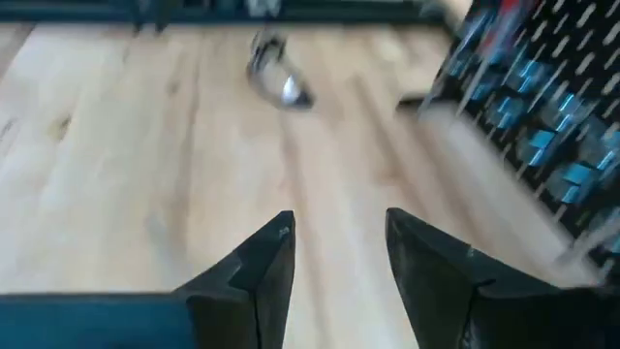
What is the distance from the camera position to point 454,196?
0.33m

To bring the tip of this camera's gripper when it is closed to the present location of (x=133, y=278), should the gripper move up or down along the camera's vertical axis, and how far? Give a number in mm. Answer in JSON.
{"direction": "down", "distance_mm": 63}

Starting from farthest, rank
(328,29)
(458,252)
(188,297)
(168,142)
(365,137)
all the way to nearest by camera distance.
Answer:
(328,29)
(365,137)
(168,142)
(458,252)
(188,297)

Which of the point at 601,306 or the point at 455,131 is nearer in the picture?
the point at 601,306

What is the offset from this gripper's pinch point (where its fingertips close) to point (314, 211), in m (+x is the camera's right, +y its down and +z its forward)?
(-0.005, 0.018, 0.186)

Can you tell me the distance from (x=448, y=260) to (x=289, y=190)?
0.24 m

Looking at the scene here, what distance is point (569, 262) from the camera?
0.955 feet

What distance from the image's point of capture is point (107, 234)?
25.9 cm

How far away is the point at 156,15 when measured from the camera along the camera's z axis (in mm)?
459

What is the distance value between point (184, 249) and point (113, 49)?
318mm

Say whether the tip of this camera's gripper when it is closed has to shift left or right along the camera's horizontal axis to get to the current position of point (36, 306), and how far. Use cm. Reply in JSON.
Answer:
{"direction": "left", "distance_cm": 4.0}

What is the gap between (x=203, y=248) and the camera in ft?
0.85

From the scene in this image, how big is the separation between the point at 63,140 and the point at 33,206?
7.8cm

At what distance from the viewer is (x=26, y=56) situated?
387 mm

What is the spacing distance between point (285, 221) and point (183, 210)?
214mm

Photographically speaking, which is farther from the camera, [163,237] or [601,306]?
[163,237]

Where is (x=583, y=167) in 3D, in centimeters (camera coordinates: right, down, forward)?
(21.6, -0.4, 24.4)

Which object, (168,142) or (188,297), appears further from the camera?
(168,142)

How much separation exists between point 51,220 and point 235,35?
13.37 inches

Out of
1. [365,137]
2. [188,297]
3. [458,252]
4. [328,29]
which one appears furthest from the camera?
[328,29]

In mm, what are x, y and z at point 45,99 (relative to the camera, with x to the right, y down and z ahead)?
(-292, -81, 345)

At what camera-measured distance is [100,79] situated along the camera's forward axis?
37.6 centimetres

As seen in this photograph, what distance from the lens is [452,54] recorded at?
0.33m

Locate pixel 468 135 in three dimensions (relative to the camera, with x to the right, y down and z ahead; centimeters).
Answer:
(19.8, -4.6, 38.7)

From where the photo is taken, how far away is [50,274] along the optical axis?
0.23m

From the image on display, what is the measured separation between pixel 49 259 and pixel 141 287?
77mm

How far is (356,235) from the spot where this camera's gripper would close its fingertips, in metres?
0.18
